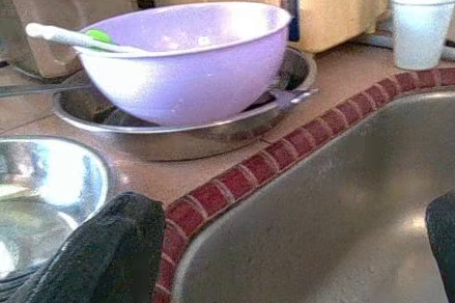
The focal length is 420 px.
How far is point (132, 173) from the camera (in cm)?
23.8
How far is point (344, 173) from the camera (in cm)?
28.9
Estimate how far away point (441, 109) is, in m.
0.313
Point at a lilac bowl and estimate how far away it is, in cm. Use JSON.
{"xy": [216, 58], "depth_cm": 22.0}
